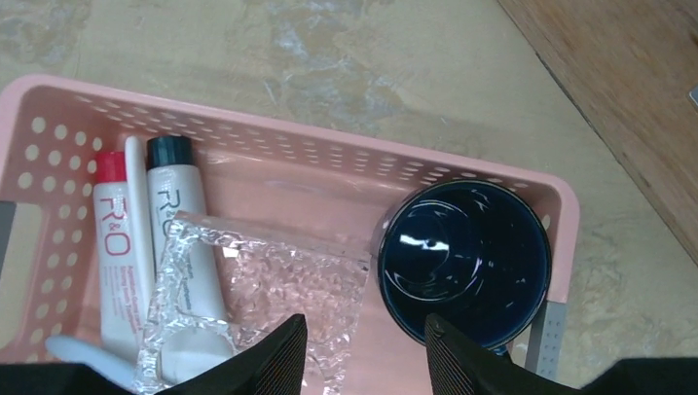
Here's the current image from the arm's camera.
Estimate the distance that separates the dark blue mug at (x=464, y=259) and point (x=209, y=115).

roughly 175mm

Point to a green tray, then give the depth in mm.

not visible

